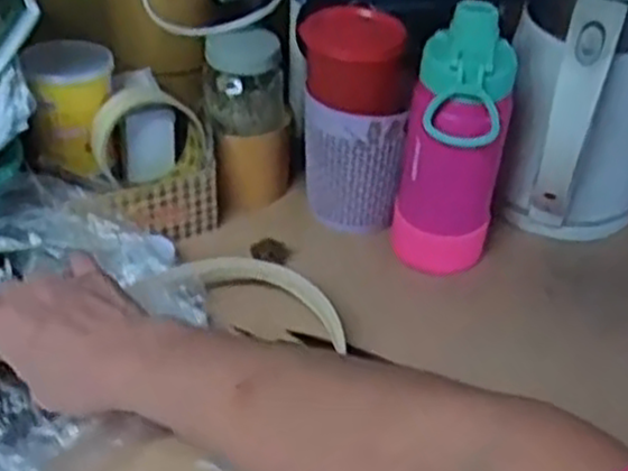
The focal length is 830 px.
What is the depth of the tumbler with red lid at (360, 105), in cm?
66.1
